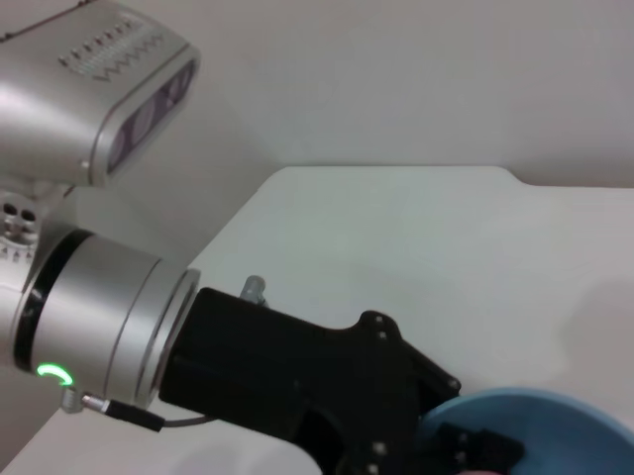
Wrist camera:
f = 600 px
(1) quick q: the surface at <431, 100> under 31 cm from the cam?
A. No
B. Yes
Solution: A
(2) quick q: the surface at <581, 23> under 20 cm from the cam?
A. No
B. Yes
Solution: A
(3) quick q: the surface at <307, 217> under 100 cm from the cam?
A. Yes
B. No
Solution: A
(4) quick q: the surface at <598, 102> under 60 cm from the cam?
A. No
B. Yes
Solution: B
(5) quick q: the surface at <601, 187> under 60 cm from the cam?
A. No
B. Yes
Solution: B
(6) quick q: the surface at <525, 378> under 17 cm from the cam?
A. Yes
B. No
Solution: B
